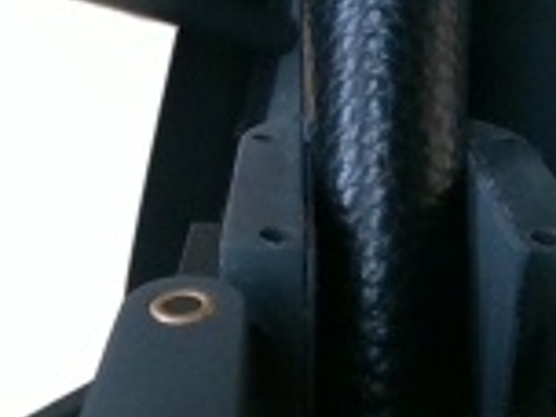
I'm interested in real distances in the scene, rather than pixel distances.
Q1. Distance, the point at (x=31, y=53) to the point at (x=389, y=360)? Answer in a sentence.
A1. A straight line from the point at (x=31, y=53) to the point at (x=389, y=360) would be 284 mm long.

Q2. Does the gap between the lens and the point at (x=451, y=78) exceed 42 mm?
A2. yes

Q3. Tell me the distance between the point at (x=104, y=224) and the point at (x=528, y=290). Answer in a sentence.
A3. The estimated distance from the point at (x=528, y=290) to the point at (x=104, y=224) is 234 mm.

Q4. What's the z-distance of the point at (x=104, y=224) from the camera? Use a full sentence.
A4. The camera's distance to the point at (x=104, y=224) comes out to 295 mm.

